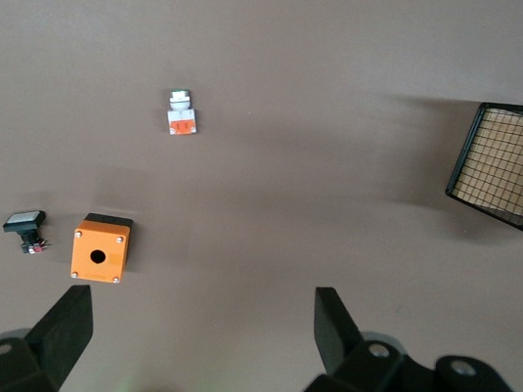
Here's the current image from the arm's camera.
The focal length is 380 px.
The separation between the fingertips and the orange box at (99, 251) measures 43cm.
